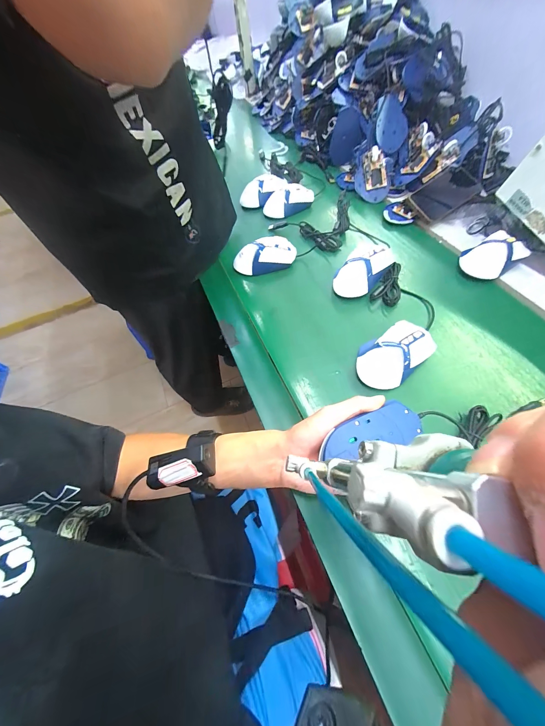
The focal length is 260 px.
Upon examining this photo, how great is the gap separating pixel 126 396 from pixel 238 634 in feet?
4.258

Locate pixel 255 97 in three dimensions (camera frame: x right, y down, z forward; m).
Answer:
(-0.077, -1.204, 1.165)

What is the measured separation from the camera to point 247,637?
13.95 inches

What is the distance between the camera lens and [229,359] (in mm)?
1236

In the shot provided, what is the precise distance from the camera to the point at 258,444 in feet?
0.955

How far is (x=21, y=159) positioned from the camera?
32.7 centimetres

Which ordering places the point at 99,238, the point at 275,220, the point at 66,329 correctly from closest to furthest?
the point at 99,238
the point at 275,220
the point at 66,329

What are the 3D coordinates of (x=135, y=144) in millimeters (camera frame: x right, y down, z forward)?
(-185, -295, 348)

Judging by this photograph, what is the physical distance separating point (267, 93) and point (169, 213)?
3.559 ft

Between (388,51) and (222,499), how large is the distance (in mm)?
1110

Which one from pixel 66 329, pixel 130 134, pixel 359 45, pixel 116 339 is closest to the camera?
pixel 130 134

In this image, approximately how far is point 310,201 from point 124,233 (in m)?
0.428

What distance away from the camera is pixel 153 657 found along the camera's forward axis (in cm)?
27.5

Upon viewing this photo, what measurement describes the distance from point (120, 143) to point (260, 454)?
0.439 meters

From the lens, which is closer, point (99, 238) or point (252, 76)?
point (99, 238)

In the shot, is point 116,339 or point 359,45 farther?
point 116,339

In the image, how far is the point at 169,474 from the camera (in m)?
0.256

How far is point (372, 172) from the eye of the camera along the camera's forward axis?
619 millimetres

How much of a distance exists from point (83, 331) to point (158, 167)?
1.721m

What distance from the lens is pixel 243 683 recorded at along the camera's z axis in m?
0.322

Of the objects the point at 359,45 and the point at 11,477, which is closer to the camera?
the point at 11,477

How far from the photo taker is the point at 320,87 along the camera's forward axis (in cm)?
77.7

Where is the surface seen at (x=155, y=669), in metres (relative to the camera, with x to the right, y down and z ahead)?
(-0.121, 0.319, 0.267)
